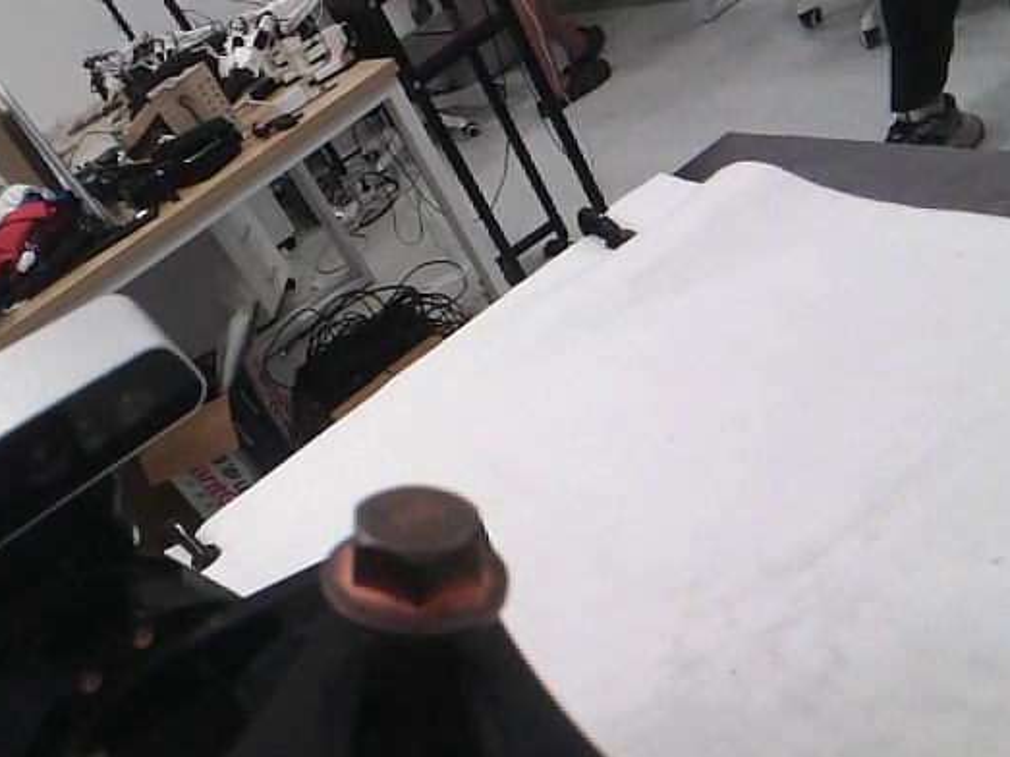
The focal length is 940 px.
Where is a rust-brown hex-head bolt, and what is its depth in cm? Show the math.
Position in the image: (421, 570)
Edge pixels: (329, 560), (501, 560)
Span in pixels = 501 − 329 = 172 px
True span ≈ 1.9 cm
Depth = focal length × true span ÷ span in pixels = 940 × 1.9 ÷ 172 = 10.4 cm
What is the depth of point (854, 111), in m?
2.259
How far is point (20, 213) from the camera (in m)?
1.767
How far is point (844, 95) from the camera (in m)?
2.341
